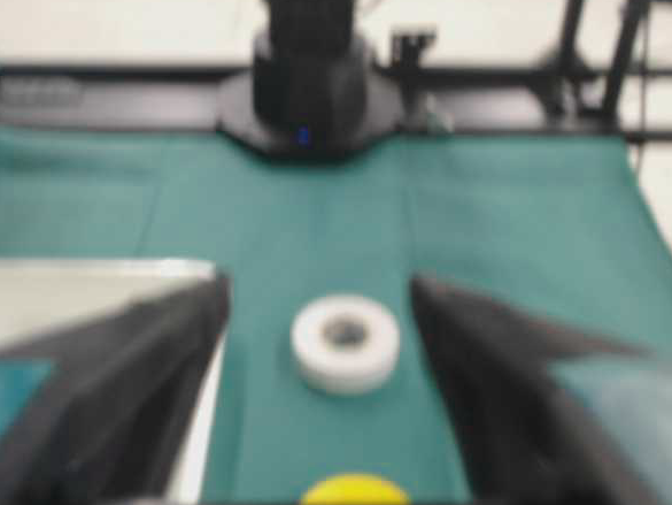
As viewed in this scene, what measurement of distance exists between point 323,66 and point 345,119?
2.65 inches

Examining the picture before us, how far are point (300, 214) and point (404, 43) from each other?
325mm

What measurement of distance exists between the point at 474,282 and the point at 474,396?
1.544 ft

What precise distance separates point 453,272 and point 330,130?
229mm

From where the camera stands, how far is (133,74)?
0.89 metres

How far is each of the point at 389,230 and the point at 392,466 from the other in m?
0.25

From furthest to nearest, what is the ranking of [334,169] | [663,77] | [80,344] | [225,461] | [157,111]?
[663,77] → [157,111] → [334,169] → [225,461] → [80,344]

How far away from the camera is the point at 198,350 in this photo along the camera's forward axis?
0.16 metres

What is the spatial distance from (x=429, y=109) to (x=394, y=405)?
0.42 m

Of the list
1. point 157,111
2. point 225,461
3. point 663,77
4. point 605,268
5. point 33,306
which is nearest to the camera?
point 225,461

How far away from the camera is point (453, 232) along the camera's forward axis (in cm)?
66.3

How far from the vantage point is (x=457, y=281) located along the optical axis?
0.509ft

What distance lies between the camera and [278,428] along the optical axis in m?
0.48

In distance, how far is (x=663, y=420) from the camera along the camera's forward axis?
0.09 metres

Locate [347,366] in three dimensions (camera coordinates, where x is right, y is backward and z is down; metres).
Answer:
(0.008, -0.508, 0.079)

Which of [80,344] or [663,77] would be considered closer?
[80,344]

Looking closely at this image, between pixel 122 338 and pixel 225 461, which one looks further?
pixel 225 461

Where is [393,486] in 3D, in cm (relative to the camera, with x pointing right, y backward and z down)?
(3.5, -44.8, 14.3)

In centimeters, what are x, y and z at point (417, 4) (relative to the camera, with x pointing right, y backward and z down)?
(16.5, -148.6, -50.3)

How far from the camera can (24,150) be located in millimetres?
750

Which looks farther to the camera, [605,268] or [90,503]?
[605,268]

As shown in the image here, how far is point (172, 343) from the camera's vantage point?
141mm

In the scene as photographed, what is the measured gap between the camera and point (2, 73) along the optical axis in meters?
0.88
